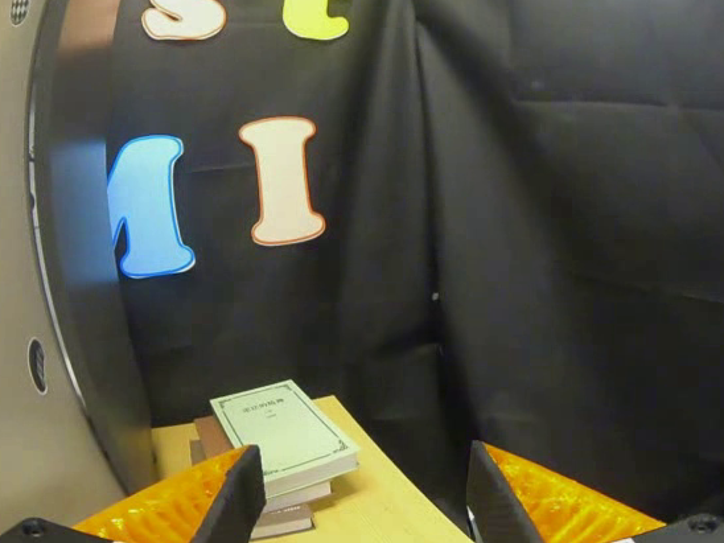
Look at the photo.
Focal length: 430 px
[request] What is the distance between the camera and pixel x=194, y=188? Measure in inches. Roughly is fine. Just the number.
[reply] 30
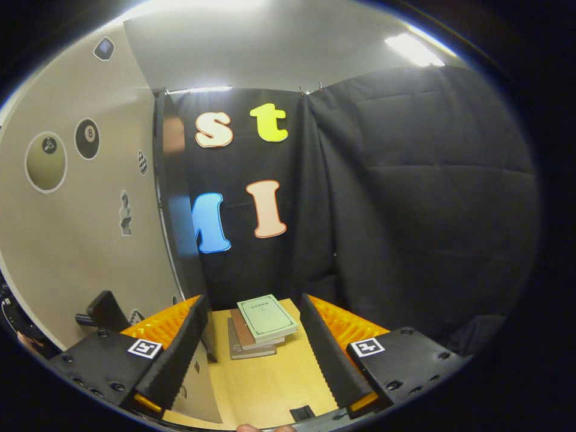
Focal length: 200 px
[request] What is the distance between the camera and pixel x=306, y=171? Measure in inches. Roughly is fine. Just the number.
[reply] 37
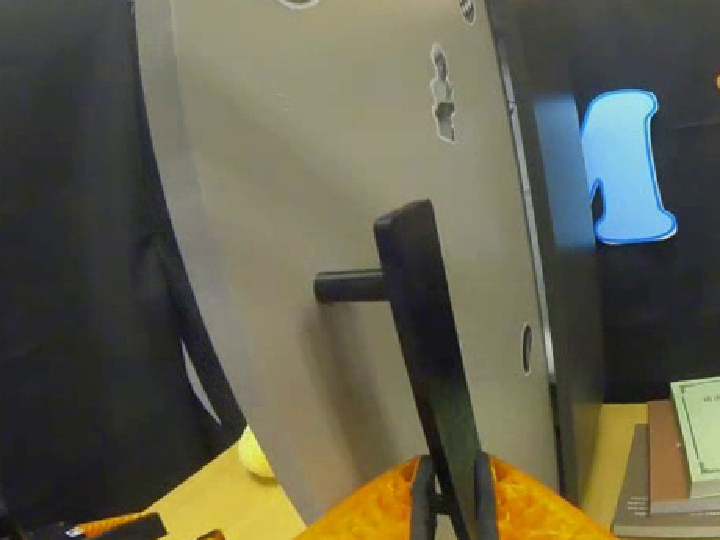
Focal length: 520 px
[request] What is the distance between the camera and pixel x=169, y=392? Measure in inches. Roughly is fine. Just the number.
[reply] 41
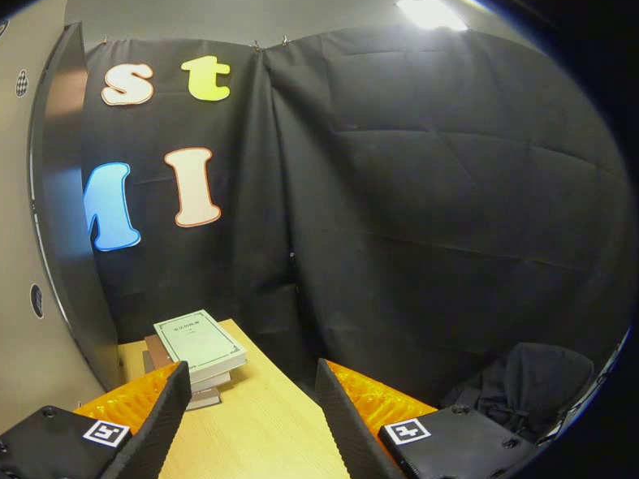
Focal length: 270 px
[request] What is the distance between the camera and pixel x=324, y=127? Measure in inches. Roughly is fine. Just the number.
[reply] 32
